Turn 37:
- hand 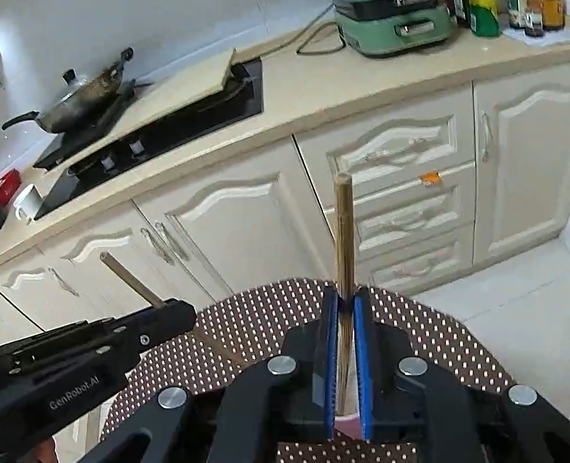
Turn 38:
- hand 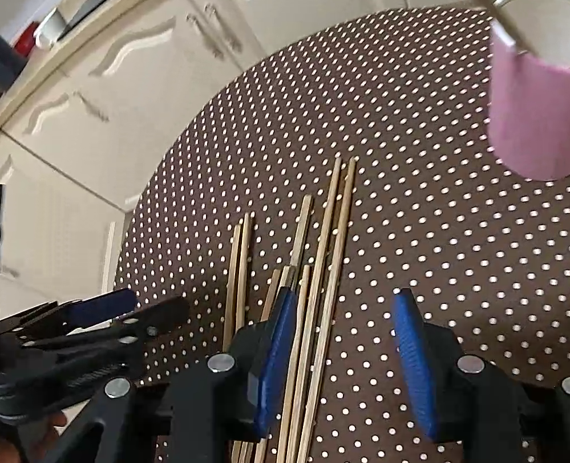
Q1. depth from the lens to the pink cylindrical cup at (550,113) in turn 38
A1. Depth: 13.7 cm.

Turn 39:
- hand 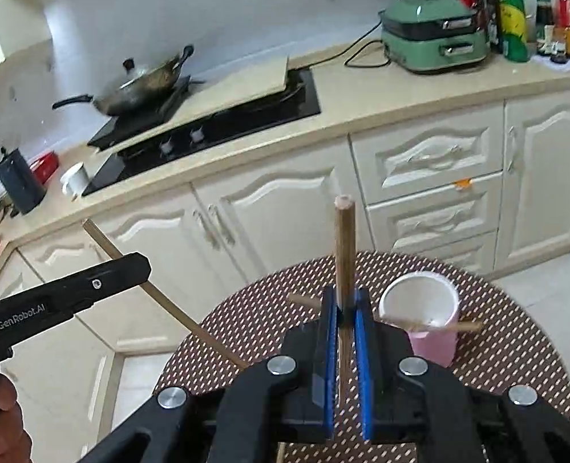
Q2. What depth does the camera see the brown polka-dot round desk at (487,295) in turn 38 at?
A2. Around 18.6 cm.

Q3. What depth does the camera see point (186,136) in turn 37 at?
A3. 77.4 cm.

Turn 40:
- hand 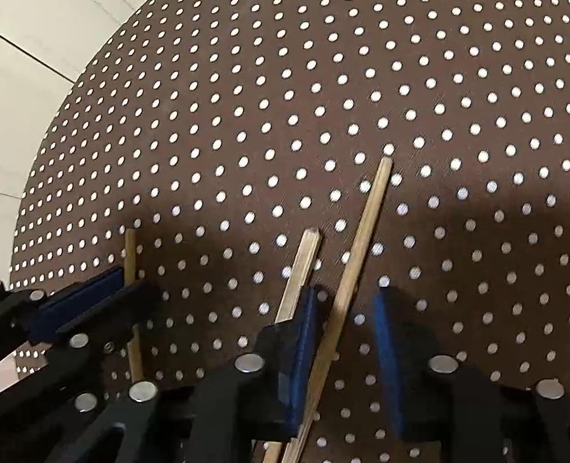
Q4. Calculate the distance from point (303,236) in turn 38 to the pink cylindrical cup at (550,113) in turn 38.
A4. Best guess: 18.3 cm.

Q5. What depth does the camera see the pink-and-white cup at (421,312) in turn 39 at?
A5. Roughly 37.6 cm from the viewpoint.

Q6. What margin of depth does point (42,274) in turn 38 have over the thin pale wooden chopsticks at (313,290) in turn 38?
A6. It's 71.4 cm farther away.

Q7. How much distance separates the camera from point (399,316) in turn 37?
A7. It's 39.8 cm away.

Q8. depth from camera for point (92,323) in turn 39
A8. It's roughly 128.3 cm from the lens.

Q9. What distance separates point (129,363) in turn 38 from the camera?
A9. Somewhere near 14.2 cm.

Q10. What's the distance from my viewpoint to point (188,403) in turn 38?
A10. About 6.6 cm.

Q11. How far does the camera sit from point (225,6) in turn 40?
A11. Around 15.8 cm.

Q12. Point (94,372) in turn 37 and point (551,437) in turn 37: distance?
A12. 13.9 cm or so.

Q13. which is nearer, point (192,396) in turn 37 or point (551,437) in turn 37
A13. Point (551,437) in turn 37, by the look of it.

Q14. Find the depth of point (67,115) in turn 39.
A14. That's 130.7 cm.

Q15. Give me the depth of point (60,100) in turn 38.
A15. Roughly 77.9 cm.

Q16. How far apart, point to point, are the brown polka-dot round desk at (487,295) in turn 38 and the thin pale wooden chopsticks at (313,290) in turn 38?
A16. Straight line: 11.4 cm.

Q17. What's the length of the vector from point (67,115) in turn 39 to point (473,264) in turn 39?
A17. 176.3 cm or so.

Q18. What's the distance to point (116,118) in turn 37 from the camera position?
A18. Looks like 86.2 cm.

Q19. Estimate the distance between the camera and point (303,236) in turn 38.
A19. The depth is 25.6 cm.

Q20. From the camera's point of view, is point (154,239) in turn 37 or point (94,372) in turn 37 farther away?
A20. Point (154,239) in turn 37, it's more distant.

